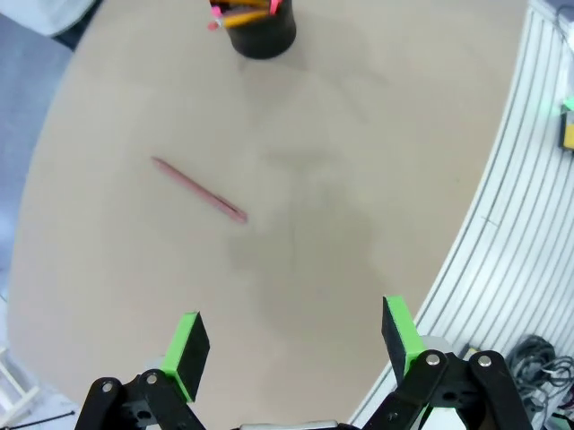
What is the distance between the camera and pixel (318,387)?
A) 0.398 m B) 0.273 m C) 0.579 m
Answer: A) 0.398 m
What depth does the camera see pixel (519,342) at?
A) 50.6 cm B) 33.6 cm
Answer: A) 50.6 cm
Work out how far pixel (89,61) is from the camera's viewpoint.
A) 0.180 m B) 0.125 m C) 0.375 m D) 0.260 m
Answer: C) 0.375 m
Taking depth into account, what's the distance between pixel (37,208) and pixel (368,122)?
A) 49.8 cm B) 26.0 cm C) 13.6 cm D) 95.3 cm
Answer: A) 49.8 cm
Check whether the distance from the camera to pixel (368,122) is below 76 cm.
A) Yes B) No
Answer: A) Yes
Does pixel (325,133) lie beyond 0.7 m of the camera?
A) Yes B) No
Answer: B) No
